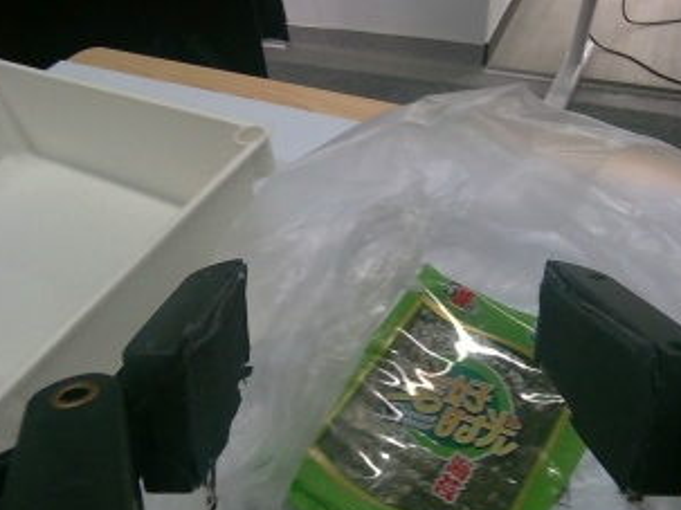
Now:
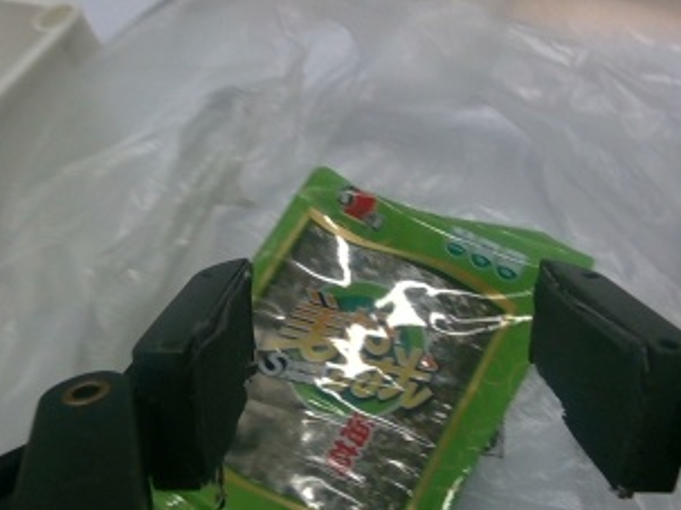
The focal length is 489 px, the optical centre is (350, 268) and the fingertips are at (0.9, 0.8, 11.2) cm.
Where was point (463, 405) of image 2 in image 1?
[542, 457]
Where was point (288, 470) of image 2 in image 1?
[406, 493]
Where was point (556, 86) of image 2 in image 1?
[618, 228]
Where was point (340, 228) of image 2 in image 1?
[446, 312]
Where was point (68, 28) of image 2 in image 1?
[260, 143]
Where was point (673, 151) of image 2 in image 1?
out of view
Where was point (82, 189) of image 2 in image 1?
[257, 261]
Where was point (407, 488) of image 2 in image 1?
out of view
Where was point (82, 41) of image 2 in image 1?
[265, 154]
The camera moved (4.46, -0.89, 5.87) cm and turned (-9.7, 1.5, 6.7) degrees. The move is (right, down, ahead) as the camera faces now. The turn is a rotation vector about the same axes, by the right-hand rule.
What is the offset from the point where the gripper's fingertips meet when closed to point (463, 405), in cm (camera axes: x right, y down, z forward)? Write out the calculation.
Match in image 1: (542, 457)
Lens distortion: small
Corrected for the turn = (542, 457) rotated by (9.7, -1.5, -6.7) degrees = (534, 344)
Parallax in x = 534 - 463 = 71 px
Pixels from centre = 534 - 350 = 184 px
Depth = (focal length * move right - pixels from centre * move ahead) / parallax = (489 * 4.46 - 184 * 5.87) / 71 = (2180.94 - 1080.08) / 71 = 1100.86 / 71 = 15.5 cm
Right of the camera = (x - centre x) * depth / focal length = (463 - 350) * 15.5 / 489 = 3.6 cm
Down from the camera = (y - centre y) * depth / focal length = (405 - 268) * 15.5 / 489 = 4.3 cm
Offset = (right, down, depth) - fingertips = (3.6, 4.3, 15.5) - (0.9, 0.8, 11.2) = (2.7, 3.5, 4.3) cm
Between the fingers? no
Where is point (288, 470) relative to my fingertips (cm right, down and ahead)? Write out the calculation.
Match in image 1: (406, 493)
Lens distortion: small
Corrected for the turn = (406, 493) rotated by (9.7, -1.5, -6.7) degrees = (410, 392)
Parallax in x = 410 - 288 = 122 px
Pixels from centre = 410 - 350 = 60 px
Depth = (focal length * move right - pixels from centre * move ahead) / parallax = (489 * 4.46 - 60 * 5.87) / 122 = (2180.94 - 352.2) / 122 = 1828.74 / 122 = 15.0 cm
Right of the camera = (x - centre x) * depth / focal length = (288 - 350) * 15.0 / 489 = -1.9 cm
Down from the camera = (y - centre y) * depth / focal length = (470 - 268) * 15.0 / 489 = 6.2 cm
Offset = (right, down, depth) - fingertips = (-1.9, 6.2, 15.0) - (0.9, 0.8, 11.2) = (-2.8, 5.4, 3.8) cm
Between the fingers? no
